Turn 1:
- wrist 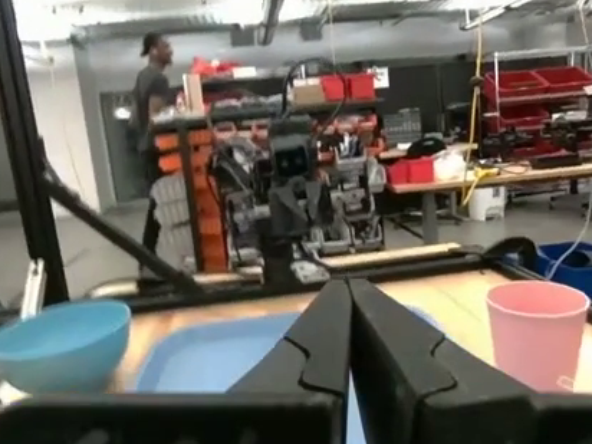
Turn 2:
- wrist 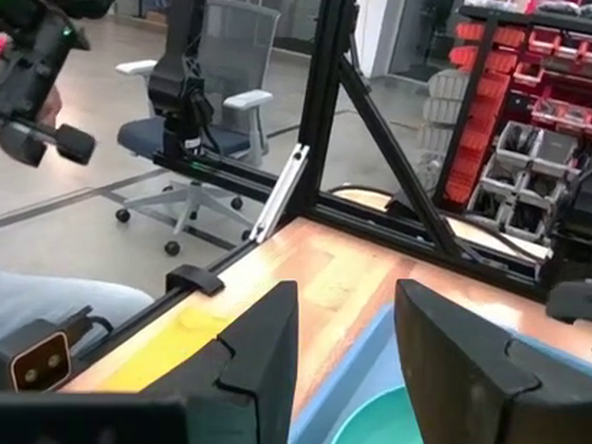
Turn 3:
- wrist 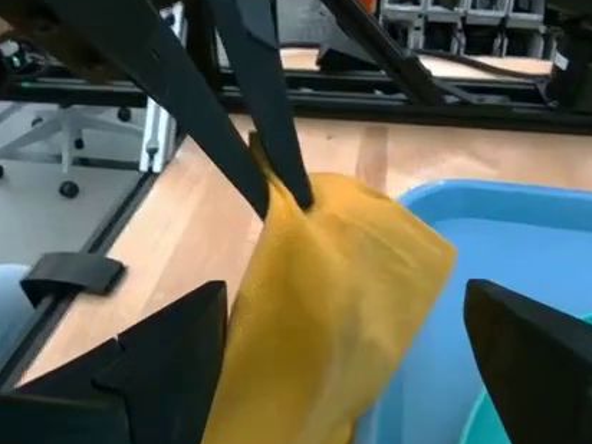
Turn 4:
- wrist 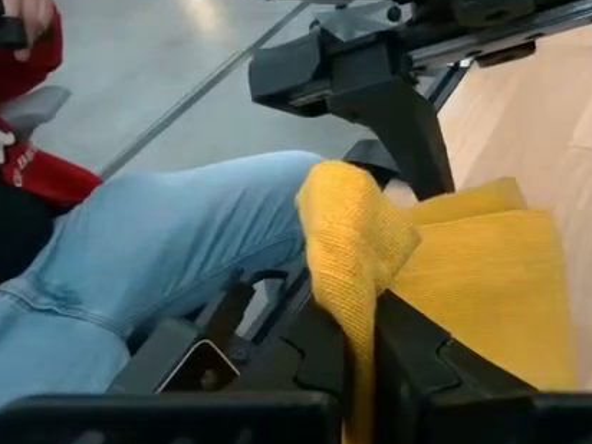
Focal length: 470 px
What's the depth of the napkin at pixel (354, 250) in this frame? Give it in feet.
0.3 ft

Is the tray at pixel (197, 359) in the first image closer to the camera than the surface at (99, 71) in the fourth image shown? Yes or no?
yes

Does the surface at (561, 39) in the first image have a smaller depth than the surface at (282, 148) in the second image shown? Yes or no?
no

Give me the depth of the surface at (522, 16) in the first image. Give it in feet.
15.9 ft

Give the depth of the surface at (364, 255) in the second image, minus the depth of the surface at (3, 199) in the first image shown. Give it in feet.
-13.7 ft

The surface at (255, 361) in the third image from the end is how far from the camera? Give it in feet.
0.2 ft

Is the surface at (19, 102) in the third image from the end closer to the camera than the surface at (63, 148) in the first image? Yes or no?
yes

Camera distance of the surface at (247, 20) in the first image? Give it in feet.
16.0 ft

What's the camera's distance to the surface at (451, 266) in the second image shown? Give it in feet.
2.0 ft

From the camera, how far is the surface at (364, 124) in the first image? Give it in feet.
7.6 ft

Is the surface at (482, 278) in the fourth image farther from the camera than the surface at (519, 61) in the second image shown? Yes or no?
no

